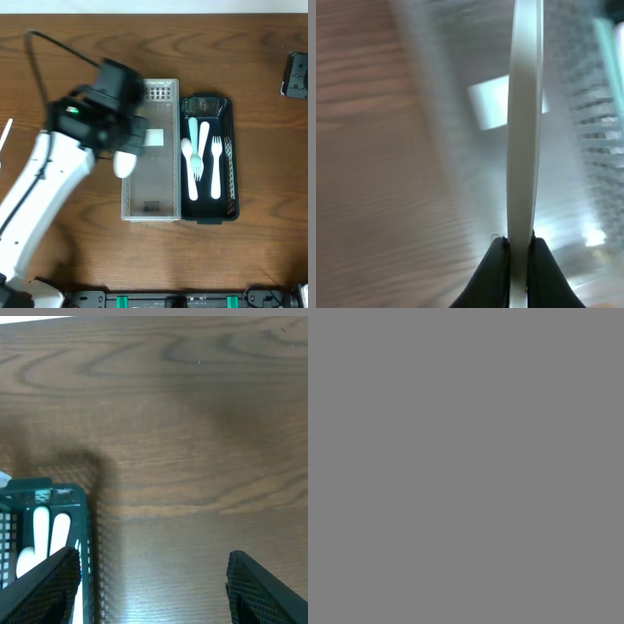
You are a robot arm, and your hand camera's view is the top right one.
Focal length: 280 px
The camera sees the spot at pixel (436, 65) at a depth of 278 mm.
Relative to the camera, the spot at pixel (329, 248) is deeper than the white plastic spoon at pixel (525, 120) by 217 mm.
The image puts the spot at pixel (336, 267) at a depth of 295 mm.
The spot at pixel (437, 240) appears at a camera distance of 287 mm.
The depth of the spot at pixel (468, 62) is 275 mm.
